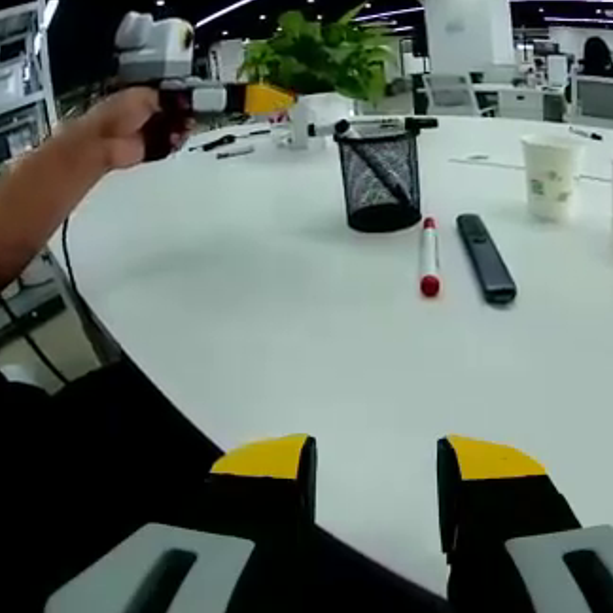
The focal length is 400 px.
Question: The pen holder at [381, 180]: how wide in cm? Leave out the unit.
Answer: 7.6

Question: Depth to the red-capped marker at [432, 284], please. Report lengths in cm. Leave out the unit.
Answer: 28.2

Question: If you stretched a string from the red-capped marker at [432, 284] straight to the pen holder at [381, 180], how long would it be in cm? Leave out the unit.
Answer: 14.1

